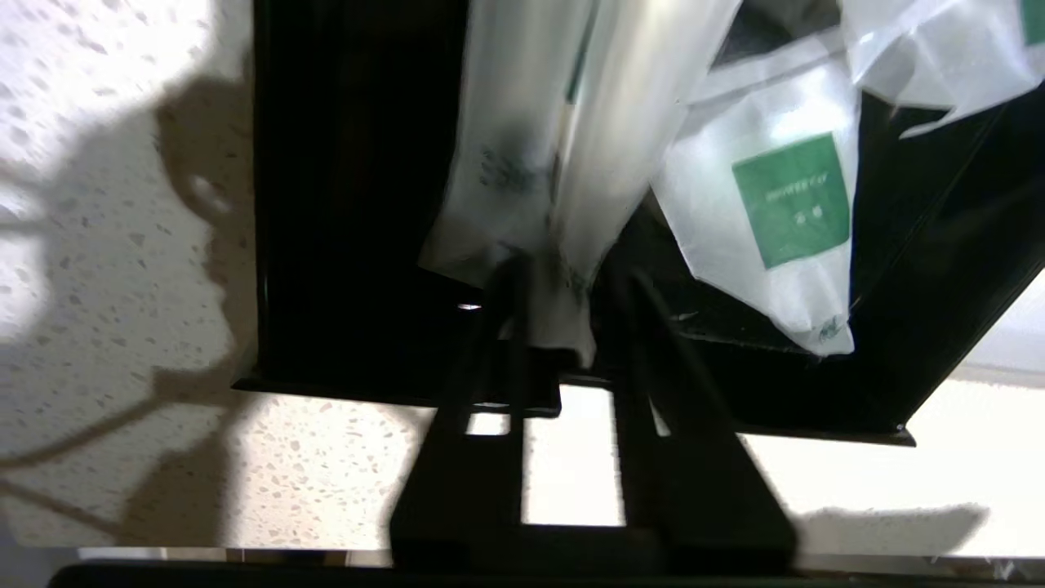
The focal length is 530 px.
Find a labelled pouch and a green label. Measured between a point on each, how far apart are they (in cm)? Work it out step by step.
Labelled pouch: at (756, 178), depth ~ 13.7 cm
Green label: at (789, 180), depth ~ 13.6 cm
Difference in the image plane ~ 0.8 cm
Depth difference = 13.7 - 13.6 = 0.1 cm
Straight-line distance = sqrt(difference in the image plane**2 + depth difference**2) = sqrt(0.8**2 + 0.1**2) = 0.8 cm
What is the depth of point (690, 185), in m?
0.14
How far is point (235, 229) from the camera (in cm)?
16.1
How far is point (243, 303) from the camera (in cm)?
17.3
